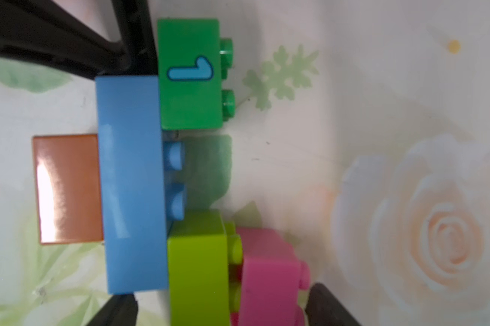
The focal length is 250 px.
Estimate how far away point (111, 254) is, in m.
0.082
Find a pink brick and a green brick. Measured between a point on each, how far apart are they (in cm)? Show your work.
Pink brick: pixel (266, 322), depth ≈ 8.6 cm
Green brick: pixel (204, 241), depth ≈ 8.3 cm
Gap in the image plane ≈ 3.4 cm
Depth gap = 8.6 − 8.3 = 0.3 cm
Total distance = √(gap in the image plane² + depth gap²) = √(3.4² + 0.3²) = 3.4 cm
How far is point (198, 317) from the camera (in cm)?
8.5
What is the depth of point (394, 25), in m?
0.119
